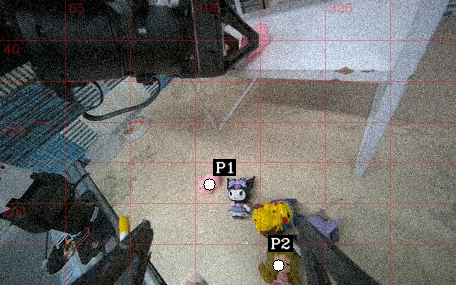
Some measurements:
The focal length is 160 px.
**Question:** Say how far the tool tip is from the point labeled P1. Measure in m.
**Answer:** 0.207

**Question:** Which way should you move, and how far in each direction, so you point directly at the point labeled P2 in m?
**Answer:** 0.063 right, then 0.117 down

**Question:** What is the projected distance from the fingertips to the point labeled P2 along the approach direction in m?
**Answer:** 0.043

